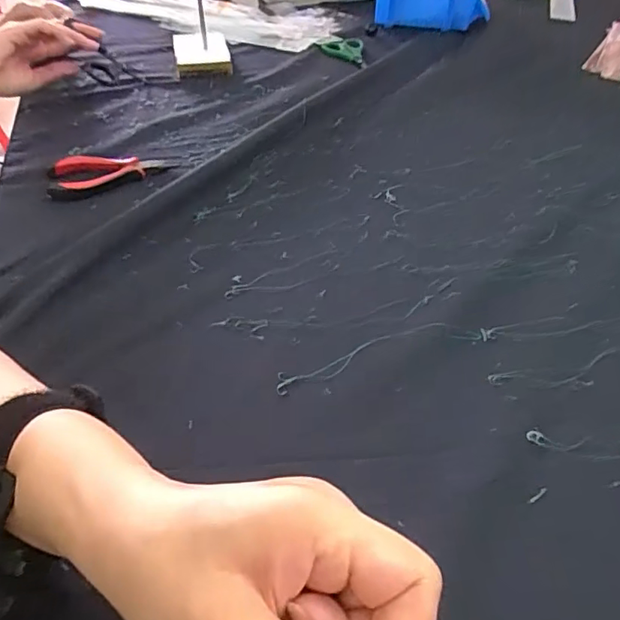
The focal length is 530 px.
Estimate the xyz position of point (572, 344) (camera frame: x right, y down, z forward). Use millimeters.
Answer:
(193, 25, 386)

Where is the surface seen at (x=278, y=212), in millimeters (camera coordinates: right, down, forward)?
(-29, -90, 484)

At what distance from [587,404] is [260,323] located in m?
0.23

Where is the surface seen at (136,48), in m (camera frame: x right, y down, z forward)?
(-0.237, -0.359, 0.713)

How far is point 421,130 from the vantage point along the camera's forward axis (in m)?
0.60

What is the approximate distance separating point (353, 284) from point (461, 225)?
0.13 metres

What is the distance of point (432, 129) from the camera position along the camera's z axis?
603 mm

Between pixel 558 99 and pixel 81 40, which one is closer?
pixel 81 40

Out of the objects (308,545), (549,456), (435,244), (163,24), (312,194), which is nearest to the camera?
(308,545)

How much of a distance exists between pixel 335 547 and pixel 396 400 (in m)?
0.18

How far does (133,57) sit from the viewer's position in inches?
27.20

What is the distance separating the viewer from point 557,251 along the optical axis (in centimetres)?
45.6

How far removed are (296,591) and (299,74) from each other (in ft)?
2.11

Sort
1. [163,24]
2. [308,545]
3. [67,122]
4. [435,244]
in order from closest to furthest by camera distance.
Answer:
1. [308,545]
2. [435,244]
3. [67,122]
4. [163,24]

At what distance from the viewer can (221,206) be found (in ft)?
1.59

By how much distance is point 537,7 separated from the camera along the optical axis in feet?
2.90

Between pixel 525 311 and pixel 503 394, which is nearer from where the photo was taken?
pixel 503 394

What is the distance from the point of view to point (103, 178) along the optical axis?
48.7 cm

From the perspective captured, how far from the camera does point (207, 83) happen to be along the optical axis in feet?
2.10

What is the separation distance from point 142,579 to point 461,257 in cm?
35.1

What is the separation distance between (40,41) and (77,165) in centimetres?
14.3

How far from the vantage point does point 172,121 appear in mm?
580

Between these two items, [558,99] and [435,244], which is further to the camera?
[558,99]
